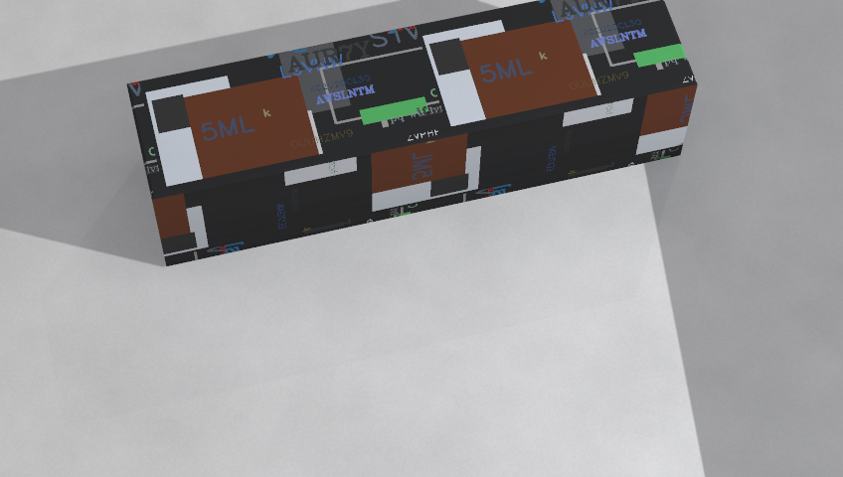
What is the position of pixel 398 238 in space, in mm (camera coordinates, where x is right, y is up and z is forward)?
(-8, 0, 624)

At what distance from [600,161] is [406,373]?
0.098m

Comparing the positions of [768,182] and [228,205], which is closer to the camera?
[228,205]

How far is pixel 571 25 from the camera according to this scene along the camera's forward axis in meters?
0.614

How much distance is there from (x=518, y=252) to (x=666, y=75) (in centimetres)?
7.5

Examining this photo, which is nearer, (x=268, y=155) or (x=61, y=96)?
(x=268, y=155)

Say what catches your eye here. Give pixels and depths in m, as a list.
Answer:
- box [409,121]: 0.594 m

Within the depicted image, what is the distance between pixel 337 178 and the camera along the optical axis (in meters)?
0.597

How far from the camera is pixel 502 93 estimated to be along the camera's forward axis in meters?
0.600

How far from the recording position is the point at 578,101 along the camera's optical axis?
23.58 inches

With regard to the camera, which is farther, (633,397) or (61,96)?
(61,96)

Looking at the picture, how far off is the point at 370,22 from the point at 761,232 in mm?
154

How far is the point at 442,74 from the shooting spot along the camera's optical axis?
1.980ft

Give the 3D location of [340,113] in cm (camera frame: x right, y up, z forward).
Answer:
(-2.5, 3.9, 59.6)

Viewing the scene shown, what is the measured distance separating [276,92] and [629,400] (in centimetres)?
14.6

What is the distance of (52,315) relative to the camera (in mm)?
608

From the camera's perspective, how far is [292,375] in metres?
0.599

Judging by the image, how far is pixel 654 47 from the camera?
0.610m
